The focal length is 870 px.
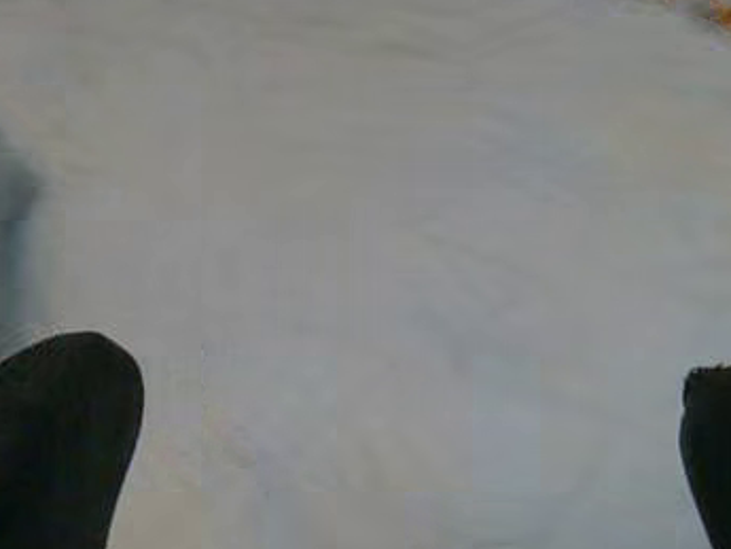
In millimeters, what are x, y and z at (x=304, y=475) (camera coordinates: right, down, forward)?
(-29, 95, 400)

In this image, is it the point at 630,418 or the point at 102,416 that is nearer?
the point at 102,416

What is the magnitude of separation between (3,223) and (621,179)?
40.5 cm

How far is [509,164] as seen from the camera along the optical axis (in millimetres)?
641

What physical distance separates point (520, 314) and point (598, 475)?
0.384ft

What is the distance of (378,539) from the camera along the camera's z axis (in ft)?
1.245

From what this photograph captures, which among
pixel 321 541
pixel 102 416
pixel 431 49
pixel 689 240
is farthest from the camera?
pixel 431 49

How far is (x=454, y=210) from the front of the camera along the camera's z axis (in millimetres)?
590

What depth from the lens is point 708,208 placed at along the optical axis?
1.886 feet

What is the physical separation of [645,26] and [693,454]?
826 millimetres

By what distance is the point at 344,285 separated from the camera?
0.521 meters

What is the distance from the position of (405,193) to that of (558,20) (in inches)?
14.61

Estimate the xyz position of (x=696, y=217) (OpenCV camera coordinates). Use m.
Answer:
(0.213, -0.036, 0.566)

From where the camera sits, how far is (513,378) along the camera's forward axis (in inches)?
17.68

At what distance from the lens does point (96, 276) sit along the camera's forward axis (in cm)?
54.2

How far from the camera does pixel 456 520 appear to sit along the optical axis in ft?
1.267

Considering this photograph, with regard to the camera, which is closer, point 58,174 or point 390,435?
point 390,435

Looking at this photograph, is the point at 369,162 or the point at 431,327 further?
the point at 369,162

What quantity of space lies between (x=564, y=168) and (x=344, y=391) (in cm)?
27.6

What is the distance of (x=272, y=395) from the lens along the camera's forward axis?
0.442 m

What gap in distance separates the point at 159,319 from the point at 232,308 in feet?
0.138

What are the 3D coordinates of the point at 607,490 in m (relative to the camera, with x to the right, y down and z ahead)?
(0.111, 0.100, 0.398)

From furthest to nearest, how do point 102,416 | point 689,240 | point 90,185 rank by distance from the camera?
point 90,185 > point 689,240 > point 102,416
